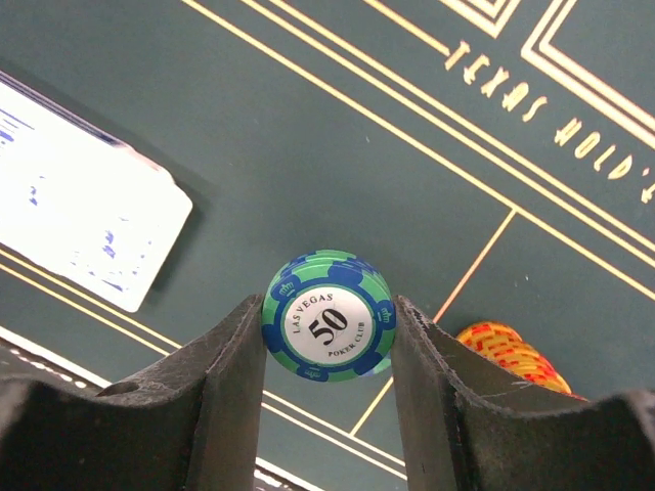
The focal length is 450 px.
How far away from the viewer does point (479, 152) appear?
0.204 m

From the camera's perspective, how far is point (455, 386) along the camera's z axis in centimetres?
7.5

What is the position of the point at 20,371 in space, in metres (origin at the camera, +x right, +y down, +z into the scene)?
(-0.167, 0.069, 0.241)

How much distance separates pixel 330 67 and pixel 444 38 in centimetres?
5.1

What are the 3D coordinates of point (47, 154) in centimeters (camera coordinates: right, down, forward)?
(-12.1, -3.9, 19.2)

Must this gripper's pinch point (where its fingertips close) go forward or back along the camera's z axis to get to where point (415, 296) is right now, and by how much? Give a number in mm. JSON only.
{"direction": "forward", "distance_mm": 76}

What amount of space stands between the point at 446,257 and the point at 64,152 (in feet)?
0.589

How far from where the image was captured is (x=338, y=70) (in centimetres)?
19.7

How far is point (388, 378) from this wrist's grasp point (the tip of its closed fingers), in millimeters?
104

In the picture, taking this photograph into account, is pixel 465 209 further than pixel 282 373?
No

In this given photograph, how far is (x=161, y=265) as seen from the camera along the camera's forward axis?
0.671ft

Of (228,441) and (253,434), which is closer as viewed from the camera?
(228,441)

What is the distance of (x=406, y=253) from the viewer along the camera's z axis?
0.218 m

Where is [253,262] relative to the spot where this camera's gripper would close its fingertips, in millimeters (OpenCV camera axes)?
(-37, -20, 74)

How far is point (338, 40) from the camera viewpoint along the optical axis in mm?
194

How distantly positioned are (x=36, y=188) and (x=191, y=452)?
178 millimetres

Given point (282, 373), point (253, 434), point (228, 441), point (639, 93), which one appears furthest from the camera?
point (282, 373)

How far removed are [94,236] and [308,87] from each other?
11.8 cm

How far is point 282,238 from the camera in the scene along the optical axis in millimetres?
218

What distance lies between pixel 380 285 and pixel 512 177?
0.111 m

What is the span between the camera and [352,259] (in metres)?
0.138

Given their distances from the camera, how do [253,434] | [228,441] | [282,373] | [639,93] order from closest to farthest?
1. [228,441]
2. [253,434]
3. [639,93]
4. [282,373]

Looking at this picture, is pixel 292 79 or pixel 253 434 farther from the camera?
pixel 292 79

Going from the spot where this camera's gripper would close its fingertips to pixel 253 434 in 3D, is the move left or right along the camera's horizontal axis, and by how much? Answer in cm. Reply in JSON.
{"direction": "left", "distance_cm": 2.0}

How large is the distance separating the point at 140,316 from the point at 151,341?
15mm

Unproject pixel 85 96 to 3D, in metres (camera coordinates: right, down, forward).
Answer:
(-0.111, -0.068, 0.204)

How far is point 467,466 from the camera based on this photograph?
6.5cm
